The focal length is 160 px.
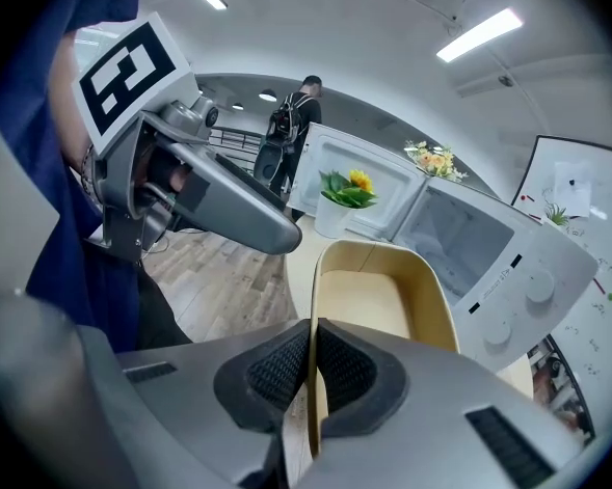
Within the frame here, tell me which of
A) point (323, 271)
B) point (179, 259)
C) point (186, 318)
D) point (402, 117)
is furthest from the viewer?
point (402, 117)

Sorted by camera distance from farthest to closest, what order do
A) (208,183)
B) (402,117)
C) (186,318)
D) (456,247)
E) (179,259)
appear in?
(402,117) → (179,259) → (186,318) → (456,247) → (208,183)

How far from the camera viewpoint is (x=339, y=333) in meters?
0.08

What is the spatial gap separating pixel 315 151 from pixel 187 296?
108.7cm

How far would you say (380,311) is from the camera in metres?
0.14

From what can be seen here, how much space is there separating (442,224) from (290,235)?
23.42 inches

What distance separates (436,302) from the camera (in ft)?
0.39

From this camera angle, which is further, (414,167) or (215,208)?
(414,167)

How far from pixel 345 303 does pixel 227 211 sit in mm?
126

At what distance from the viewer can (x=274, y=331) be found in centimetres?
8.6

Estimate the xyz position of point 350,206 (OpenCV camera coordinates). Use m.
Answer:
(0.104, -0.090, 0.351)

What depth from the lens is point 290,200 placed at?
0.46m

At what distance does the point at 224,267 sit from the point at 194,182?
1244mm

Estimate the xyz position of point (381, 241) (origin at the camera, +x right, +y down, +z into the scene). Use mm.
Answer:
(246, -10, 476)

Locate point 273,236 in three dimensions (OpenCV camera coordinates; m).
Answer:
(-0.019, -0.005, 0.091)

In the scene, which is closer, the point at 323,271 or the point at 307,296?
the point at 323,271

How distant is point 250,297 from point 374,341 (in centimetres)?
108.1

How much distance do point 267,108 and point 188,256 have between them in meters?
4.01

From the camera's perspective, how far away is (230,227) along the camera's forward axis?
8.4 cm

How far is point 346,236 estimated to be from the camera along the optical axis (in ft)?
1.48

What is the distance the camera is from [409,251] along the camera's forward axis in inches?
5.37

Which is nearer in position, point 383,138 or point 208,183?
point 208,183

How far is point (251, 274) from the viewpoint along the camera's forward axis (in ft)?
3.88
